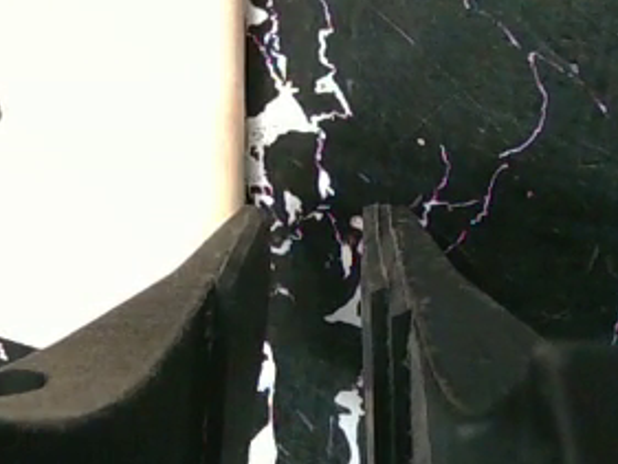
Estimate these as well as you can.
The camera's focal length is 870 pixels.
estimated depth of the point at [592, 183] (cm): 13.3
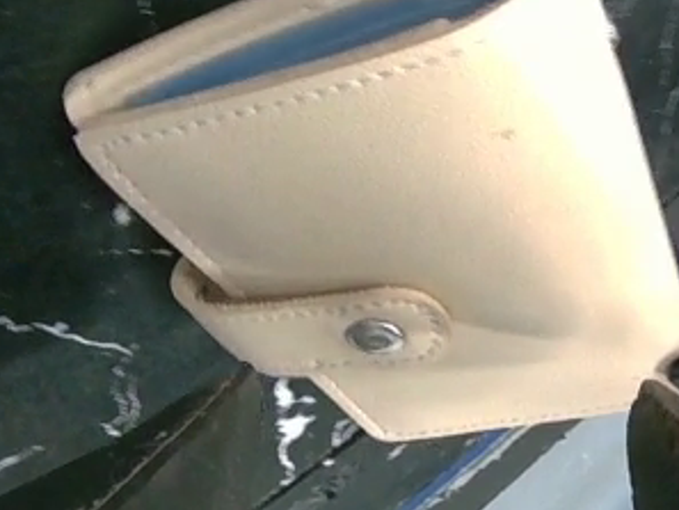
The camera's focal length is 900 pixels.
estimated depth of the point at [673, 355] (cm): 15.7
